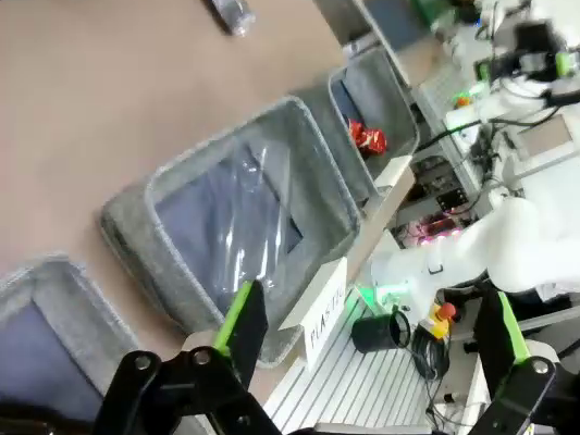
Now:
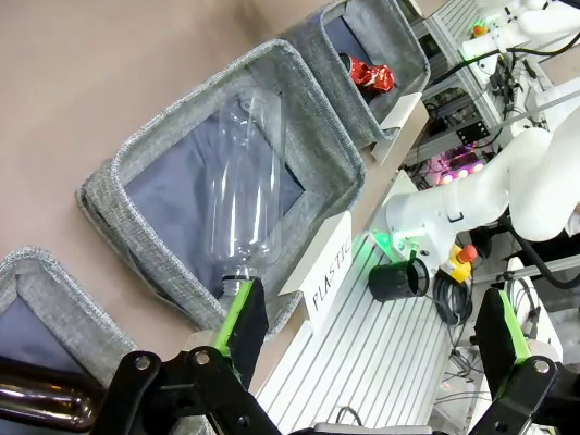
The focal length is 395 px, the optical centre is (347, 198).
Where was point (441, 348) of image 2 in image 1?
[419, 399]
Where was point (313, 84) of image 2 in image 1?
[320, 139]
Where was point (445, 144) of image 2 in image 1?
[424, 209]
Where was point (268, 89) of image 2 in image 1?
[278, 141]
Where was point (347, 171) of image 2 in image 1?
[344, 222]
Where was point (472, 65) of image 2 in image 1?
[454, 135]
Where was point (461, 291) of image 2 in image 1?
[439, 348]
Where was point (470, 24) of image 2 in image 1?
[454, 95]
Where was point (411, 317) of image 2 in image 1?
[391, 370]
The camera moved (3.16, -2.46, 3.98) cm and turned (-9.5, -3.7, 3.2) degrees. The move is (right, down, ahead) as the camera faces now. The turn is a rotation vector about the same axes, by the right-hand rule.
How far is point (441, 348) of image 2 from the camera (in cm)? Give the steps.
Same point in image 1: (419, 399)
Lens distortion: too large to triangulate
Estimated depth ≈ 93.7 cm
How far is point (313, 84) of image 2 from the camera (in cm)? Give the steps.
Same point in image 1: (320, 139)
Lens distortion: small
Without the rotation = (320, 139) rotated by (9.5, 3.7, -3.2) degrees = (340, 71)
Disparity in x = 340 − 313 = 27 px
Pixels from centre = 340 − 347 = -7 px
Depth = (focal length × move right − pixels from centre × move ahead) ÷ disparity = (395 × 3.16 − (-7) × 3.98) ÷ 27 = (1248.2 − (-27.86)) ÷ 27 = 1276.06 ÷ 27 = 47.3 cm
